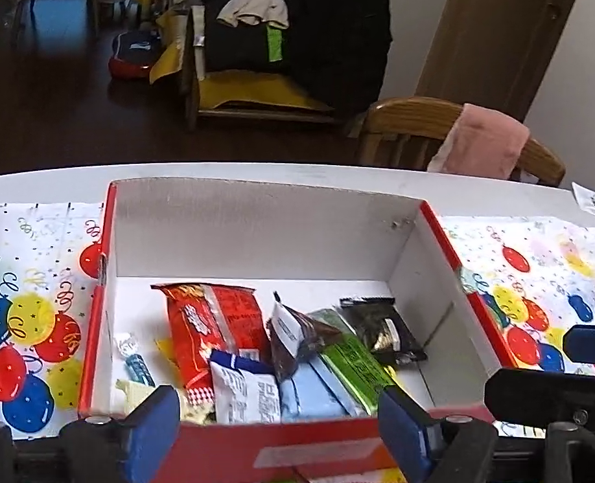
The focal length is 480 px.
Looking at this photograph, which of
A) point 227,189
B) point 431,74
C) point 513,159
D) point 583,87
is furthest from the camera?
point 431,74

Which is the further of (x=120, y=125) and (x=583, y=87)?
(x=120, y=125)

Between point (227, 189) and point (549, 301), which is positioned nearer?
point (227, 189)

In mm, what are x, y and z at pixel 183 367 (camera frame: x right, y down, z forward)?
(-81, 89, 330)

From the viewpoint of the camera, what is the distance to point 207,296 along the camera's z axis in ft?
1.21

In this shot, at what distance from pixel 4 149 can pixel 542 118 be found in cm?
201.2

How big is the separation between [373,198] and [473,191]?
0.34 meters

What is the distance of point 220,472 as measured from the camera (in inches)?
11.16

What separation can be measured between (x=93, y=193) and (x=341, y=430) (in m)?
0.40

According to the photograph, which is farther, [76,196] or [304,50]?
[304,50]

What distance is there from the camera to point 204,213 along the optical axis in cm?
41.0

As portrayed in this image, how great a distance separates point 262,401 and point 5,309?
0.24 m

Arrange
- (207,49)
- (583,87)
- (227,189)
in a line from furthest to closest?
1. (207,49)
2. (583,87)
3. (227,189)

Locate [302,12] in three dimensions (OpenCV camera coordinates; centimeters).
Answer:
(2.6, -92.8, 181.1)

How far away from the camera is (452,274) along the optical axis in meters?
0.39

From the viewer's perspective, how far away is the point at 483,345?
339mm

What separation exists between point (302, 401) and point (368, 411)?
0.165 feet

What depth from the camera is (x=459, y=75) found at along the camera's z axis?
95.14 inches

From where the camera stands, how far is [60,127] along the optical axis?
6.448 feet

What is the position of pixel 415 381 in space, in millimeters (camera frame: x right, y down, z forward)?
(106, 123, 411)

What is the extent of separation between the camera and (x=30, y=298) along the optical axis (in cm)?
38.7

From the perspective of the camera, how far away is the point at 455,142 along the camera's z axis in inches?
37.07

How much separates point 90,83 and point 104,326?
2.44 meters
